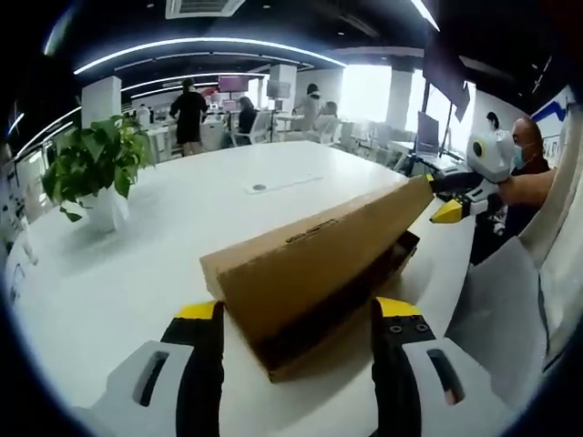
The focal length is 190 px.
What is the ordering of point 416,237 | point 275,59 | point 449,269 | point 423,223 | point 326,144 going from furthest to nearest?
point 275,59, point 326,144, point 423,223, point 449,269, point 416,237

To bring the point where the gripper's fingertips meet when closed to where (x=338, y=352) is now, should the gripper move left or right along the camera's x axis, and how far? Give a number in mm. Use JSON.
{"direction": "right", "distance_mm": 54}

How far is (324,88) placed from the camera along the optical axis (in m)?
5.36

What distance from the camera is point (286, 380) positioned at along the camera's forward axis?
0.17 metres

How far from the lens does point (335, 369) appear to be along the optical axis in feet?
0.59

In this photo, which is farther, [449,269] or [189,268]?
[449,269]

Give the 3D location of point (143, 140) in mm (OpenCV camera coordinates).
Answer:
(-431, -212, 372)

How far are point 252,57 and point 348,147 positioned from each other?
4114 mm

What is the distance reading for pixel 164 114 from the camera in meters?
4.50

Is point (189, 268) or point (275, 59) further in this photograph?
point (275, 59)

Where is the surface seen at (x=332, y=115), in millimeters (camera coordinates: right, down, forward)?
(539, -1648, 2775)

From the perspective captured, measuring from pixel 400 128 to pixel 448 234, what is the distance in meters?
4.86

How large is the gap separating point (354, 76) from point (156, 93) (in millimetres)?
6436

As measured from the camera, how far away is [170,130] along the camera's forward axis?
7.265 ft

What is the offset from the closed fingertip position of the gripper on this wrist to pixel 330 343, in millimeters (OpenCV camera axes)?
(45, 118, 90)

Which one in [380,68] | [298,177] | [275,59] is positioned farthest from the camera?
[275,59]

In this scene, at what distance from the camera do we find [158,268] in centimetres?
28.2

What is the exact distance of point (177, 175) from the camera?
65.8 centimetres

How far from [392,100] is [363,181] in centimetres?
493.3

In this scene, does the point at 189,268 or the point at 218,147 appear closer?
the point at 189,268

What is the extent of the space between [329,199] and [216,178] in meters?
0.40

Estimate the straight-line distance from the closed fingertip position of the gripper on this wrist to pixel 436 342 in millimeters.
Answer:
95

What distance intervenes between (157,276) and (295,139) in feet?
10.97

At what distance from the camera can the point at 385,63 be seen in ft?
11.52

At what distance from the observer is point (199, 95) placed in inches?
79.19

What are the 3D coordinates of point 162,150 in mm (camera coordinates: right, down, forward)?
(-2341, -1141, 2559)

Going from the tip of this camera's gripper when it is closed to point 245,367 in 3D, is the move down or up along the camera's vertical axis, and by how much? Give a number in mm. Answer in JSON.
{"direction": "down", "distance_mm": 134}
